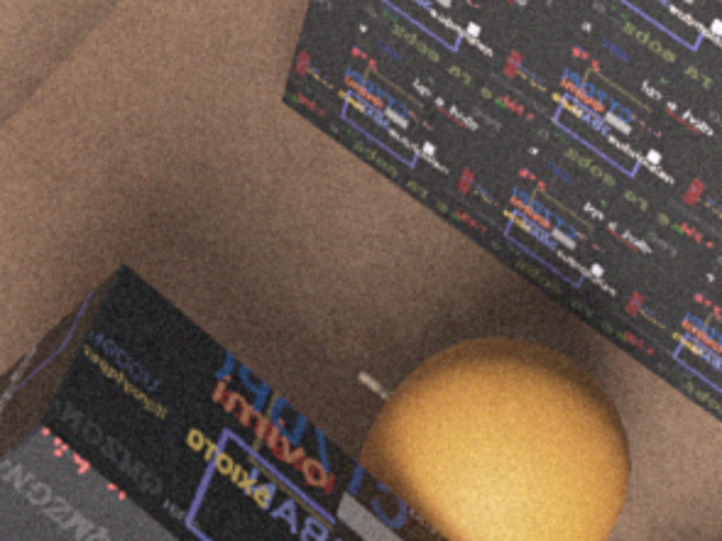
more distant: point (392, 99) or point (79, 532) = point (392, 99)
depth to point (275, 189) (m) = 0.793
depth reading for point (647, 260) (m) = 0.737
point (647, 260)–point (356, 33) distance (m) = 0.095
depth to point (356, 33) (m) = 0.748
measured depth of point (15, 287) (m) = 0.776
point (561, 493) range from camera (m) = 0.698
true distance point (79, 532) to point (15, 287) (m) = 0.161
